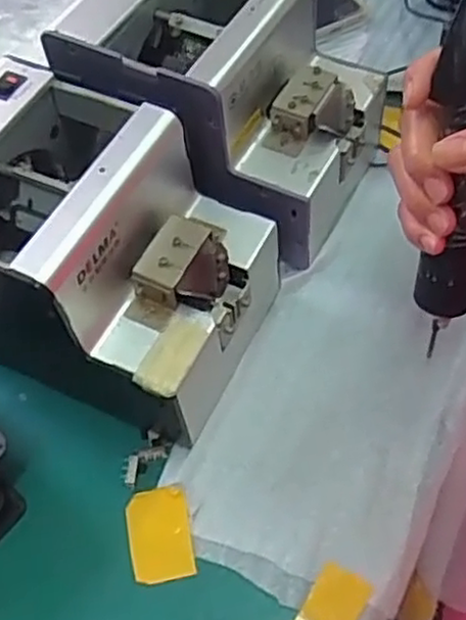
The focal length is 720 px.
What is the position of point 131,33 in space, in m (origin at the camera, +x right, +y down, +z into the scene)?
(-0.062, -0.170, 0.436)

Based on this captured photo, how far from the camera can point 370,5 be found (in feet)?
2.068

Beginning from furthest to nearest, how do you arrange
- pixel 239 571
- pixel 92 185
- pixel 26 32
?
pixel 26 32 → pixel 239 571 → pixel 92 185

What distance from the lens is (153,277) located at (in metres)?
0.380

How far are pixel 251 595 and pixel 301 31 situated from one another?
0.340 meters

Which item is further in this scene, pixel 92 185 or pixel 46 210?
pixel 46 210

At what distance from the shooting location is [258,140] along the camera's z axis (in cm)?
44.9

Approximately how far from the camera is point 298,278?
1.598 feet

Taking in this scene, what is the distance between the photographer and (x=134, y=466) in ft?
1.407

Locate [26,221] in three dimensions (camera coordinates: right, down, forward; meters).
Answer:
(-0.112, -0.049, 0.397)

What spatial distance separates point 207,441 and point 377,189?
213 mm

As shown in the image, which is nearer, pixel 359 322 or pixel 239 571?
pixel 239 571

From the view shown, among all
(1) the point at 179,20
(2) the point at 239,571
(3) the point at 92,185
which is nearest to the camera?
(3) the point at 92,185

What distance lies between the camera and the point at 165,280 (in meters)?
0.379

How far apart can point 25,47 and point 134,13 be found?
0.534 ft

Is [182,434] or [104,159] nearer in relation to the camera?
[104,159]

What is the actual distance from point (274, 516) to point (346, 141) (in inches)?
9.12

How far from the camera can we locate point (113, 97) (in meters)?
0.395

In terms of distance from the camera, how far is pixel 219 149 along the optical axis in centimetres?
42.4

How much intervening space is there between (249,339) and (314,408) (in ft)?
0.201

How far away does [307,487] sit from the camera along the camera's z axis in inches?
16.47

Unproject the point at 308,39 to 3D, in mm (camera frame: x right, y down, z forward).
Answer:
(50, -181, 468)
